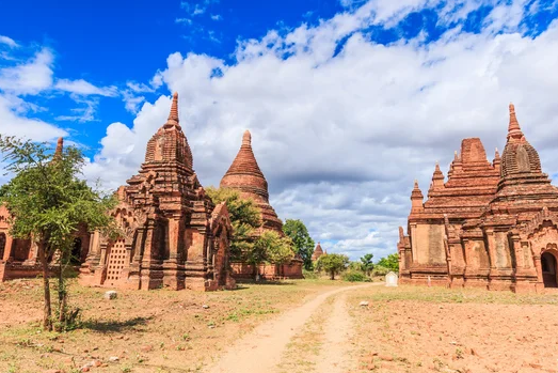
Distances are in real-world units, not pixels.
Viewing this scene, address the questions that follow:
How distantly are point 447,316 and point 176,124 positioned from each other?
2239 centimetres

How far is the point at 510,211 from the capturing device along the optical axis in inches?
1068

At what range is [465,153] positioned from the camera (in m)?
39.2

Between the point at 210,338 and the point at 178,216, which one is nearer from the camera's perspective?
the point at 210,338

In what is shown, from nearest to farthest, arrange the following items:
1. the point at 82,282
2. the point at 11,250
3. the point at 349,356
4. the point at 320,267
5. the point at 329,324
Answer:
the point at 349,356
the point at 329,324
the point at 82,282
the point at 11,250
the point at 320,267

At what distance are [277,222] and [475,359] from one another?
37698 mm

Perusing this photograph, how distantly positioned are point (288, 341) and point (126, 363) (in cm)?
397

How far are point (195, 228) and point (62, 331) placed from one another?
1472 centimetres

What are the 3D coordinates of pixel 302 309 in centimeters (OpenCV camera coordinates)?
(101, 530, 1681)

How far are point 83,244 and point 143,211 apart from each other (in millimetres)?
10407

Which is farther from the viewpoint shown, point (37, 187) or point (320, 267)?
point (320, 267)

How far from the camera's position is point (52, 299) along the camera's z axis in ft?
49.2

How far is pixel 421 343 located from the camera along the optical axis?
363 inches

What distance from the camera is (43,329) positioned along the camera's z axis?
10209 mm

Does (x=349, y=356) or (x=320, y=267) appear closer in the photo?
(x=349, y=356)

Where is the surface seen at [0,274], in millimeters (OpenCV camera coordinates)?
(-16326, 5140, 23088)

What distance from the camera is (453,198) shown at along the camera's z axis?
116 ft

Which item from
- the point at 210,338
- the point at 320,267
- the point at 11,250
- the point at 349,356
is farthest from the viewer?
the point at 320,267

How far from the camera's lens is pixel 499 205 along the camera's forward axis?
27722 mm

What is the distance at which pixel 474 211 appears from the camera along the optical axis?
3338cm

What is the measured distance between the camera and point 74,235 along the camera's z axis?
12025 millimetres

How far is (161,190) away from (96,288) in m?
6.79

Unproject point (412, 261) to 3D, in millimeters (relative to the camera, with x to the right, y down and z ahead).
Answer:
(11687, 6555, 34047)
